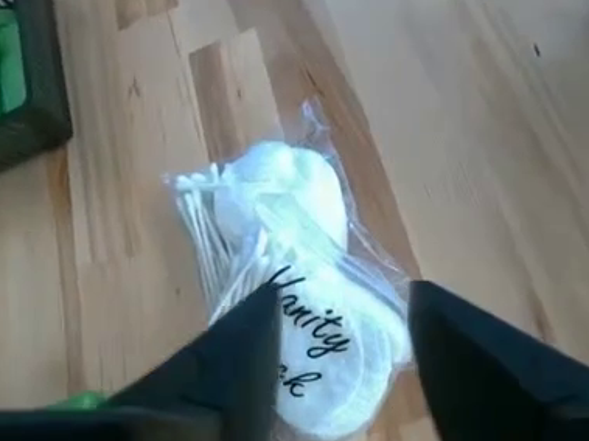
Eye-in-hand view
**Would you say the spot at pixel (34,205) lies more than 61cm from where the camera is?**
no

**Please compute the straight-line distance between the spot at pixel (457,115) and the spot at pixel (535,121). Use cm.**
approximately 3.6cm

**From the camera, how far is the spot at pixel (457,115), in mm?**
approximately 246mm

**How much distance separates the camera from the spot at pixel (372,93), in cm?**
approximately 26.3cm

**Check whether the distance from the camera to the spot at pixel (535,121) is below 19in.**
yes

